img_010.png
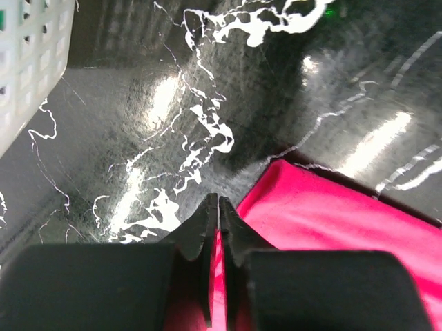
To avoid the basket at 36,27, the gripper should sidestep right.
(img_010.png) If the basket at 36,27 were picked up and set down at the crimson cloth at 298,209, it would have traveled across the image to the right.
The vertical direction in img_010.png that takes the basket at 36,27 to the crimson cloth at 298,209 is down.
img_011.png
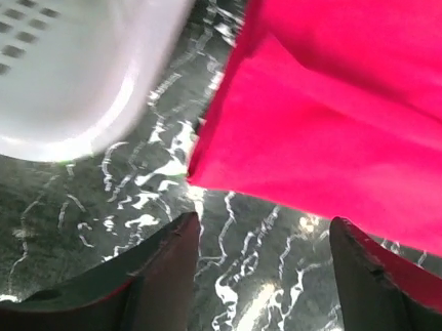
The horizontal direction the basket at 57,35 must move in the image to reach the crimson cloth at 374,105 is right.
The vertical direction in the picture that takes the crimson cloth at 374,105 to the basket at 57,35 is up.
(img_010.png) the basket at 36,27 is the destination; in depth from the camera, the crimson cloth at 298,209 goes closer
